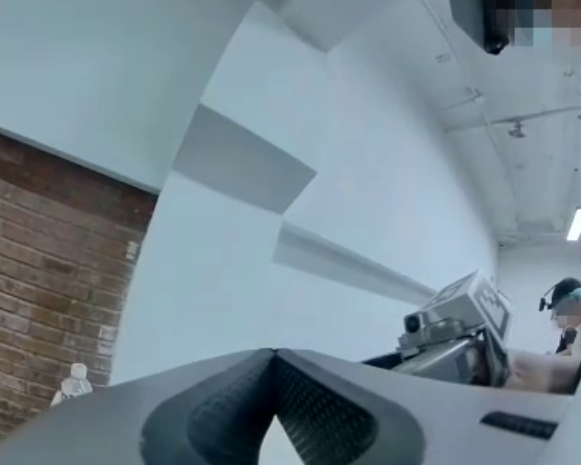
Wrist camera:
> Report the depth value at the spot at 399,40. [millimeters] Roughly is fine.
1281
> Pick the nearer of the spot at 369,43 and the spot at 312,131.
spot at 312,131
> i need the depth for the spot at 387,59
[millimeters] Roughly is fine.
1231
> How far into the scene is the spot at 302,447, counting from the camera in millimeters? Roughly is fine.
75
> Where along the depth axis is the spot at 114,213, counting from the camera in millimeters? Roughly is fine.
553
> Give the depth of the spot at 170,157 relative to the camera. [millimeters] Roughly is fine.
564
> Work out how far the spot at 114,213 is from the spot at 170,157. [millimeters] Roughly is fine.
224
